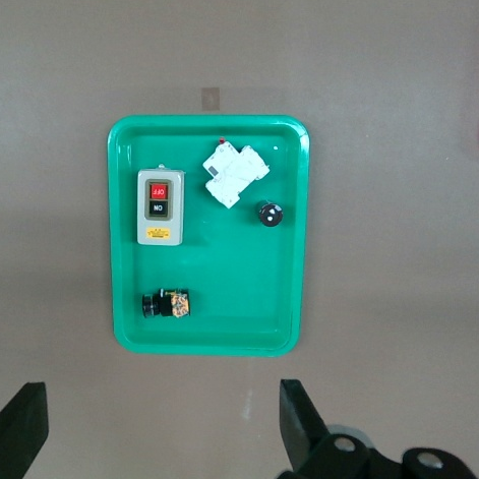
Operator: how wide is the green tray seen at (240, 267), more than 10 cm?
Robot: Yes.
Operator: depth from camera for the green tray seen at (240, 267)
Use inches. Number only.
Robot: 22.3
